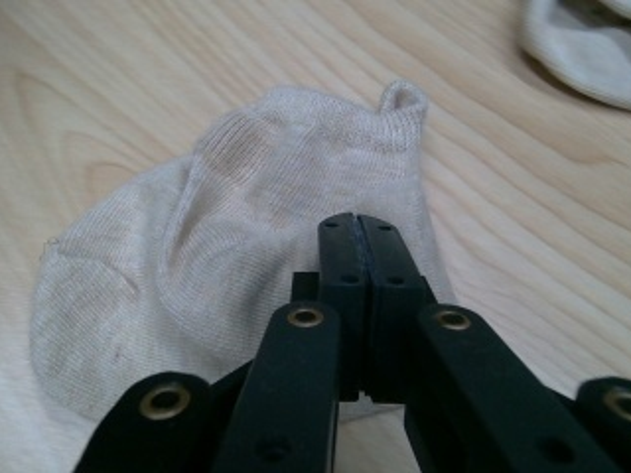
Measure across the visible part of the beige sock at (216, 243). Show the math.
True size: about 9.6 cm
Edge pixels: (34, 305), (419, 176)
Size in pixels = sqrt((419 - 34)^2 + (305 - 176)^2) = 406 px
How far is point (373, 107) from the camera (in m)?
0.142
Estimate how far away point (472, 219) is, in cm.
12.7
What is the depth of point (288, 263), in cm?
9.6
